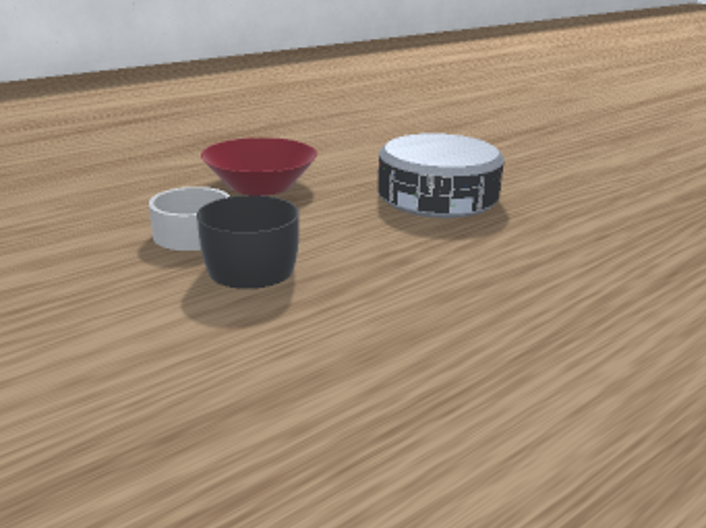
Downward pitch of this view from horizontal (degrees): 26°
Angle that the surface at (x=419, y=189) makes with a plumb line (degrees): 0°
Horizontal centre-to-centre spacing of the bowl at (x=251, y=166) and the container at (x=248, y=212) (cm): 13.9 cm
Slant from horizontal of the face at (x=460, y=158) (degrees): 1°
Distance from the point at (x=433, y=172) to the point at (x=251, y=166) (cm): 15.4 cm
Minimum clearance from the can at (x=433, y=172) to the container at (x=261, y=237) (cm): 9.7 cm
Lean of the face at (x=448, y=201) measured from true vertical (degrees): 0°
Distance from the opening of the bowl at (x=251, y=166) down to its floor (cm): 2.1 cm
